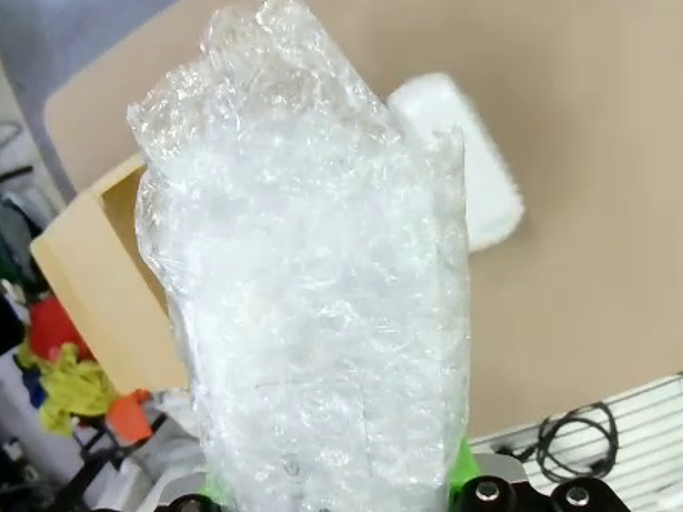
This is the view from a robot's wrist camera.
greater camera distance (the surface at [548, 319], the surface at [169, 418])	the surface at [169, 418]
the cardboard box located at [116, 300] depth value	590 mm
nearest pick (the surface at [356, 285], the surface at [480, 369])	the surface at [356, 285]
d_depth(the surface at [79, 392], the surface at [299, 71])	1538 mm
distance between the cardboard box located at [116, 300] and the surface at [548, 319]	474 mm
